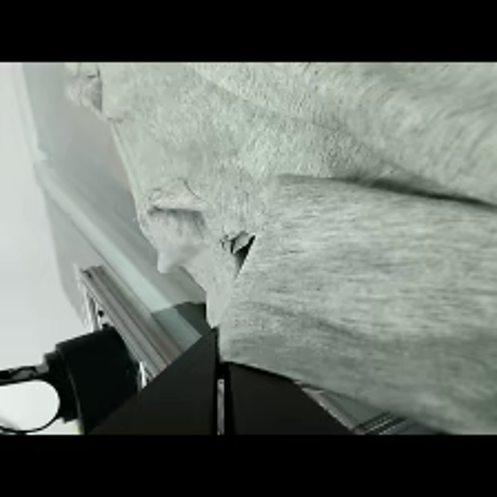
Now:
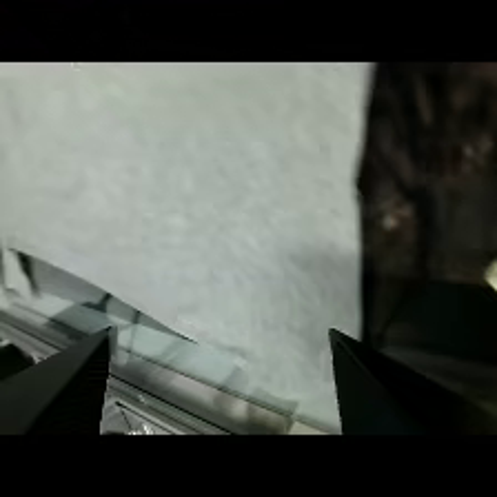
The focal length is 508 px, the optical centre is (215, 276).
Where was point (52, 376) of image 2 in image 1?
on the gripper
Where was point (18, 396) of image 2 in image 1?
on the gripper
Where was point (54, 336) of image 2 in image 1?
[157, 339]
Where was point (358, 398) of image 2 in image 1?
on the gripper
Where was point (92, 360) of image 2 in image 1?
on the gripper
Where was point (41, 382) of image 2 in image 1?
on the gripper
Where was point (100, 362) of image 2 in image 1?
on the gripper
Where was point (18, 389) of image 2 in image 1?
on the gripper
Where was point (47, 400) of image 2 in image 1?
on the gripper
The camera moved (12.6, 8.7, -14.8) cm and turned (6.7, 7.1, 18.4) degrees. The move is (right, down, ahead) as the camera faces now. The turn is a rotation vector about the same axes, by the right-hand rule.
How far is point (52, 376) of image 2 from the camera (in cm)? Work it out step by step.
Match in image 1: it moves with the camera, so can't triangulate
Estimated depth ≈ 15.1 cm
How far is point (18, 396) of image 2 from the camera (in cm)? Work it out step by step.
Match in image 1: it moves with the camera, so can't triangulate
Estimated depth ≈ 13.7 cm
